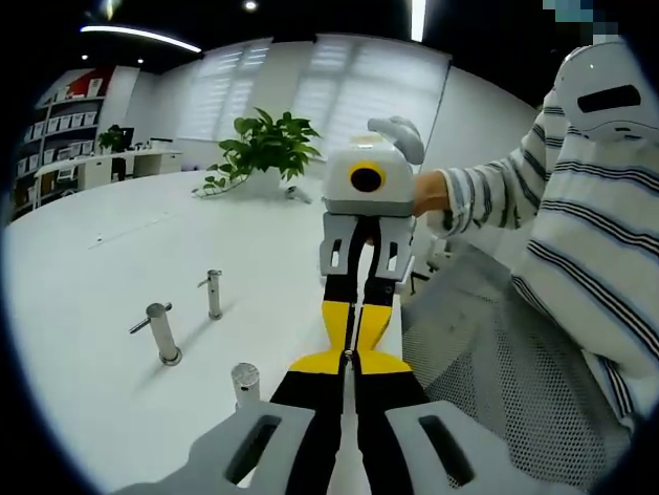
- Is the surface at (229, 165) at less than 0.94 meters from the camera?
A) No
B) Yes
- B) Yes
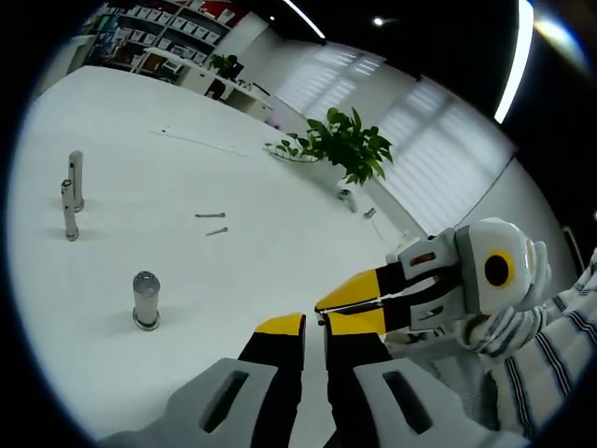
- Is the surface at (289, 214) at less than 0.59 meters from the camera?
A) No
B) Yes
- B) Yes
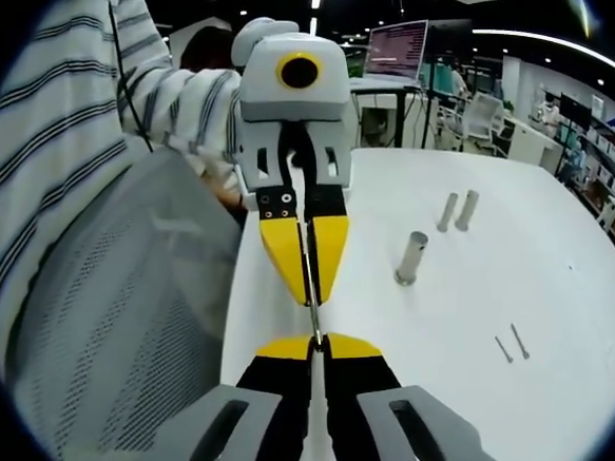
- Is the surface at (424, 303) at less than 0.1 meters from the camera?
A) Yes
B) No
- B) No
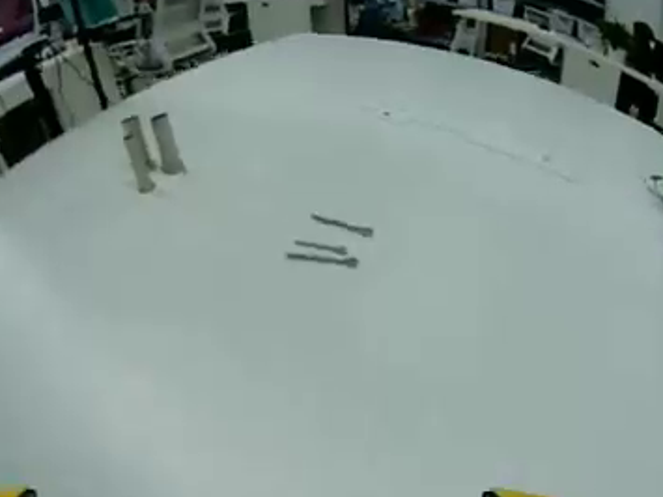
- Is the surface at (56, 150) at less than 0.2 meters from the camera?
A) No
B) Yes
- A) No
